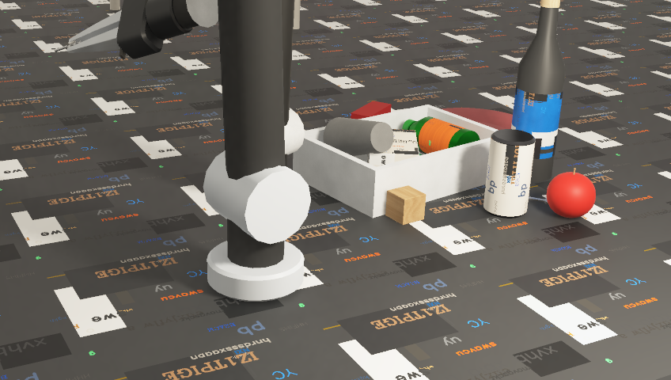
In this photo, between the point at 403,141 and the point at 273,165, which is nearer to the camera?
the point at 273,165

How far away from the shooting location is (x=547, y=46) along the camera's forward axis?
1.508 metres

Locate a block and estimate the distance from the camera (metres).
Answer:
[405,205], 1.381 metres

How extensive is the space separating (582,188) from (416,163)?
0.248 m

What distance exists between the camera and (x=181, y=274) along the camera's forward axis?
1220mm

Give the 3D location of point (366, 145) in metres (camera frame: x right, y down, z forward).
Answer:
(0.048, -0.069, 1.456)

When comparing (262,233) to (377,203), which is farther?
(377,203)

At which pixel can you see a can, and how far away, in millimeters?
(509,172), 1399 millimeters

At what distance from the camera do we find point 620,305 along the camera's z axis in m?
1.191

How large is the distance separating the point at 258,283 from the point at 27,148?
67.1cm

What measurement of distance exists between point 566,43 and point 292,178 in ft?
5.266

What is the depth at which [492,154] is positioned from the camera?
1.409m

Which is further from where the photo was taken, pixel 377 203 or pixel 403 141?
pixel 403 141

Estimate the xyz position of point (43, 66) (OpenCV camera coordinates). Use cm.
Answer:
(-64.7, -27.3, 210.9)

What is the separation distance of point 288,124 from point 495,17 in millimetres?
1585

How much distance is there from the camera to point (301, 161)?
1525 mm

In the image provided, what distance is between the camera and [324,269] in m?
1.249

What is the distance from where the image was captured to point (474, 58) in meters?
2.336

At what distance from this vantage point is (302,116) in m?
1.851
